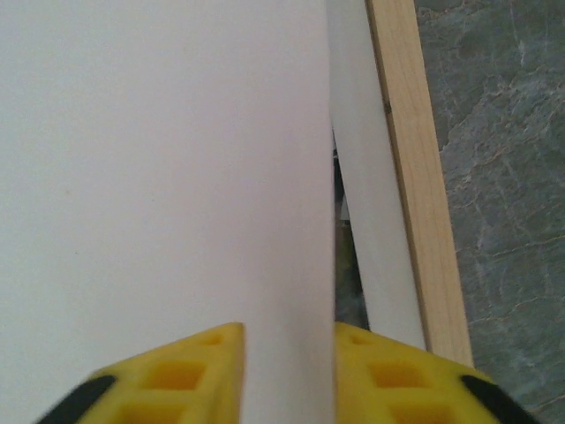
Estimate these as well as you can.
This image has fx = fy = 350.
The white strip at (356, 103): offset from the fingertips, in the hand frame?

3.6 centimeters right; 4.4 centimeters up; 11.4 centimeters forward

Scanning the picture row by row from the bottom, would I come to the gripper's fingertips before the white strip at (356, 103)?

yes

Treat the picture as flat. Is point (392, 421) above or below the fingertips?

below

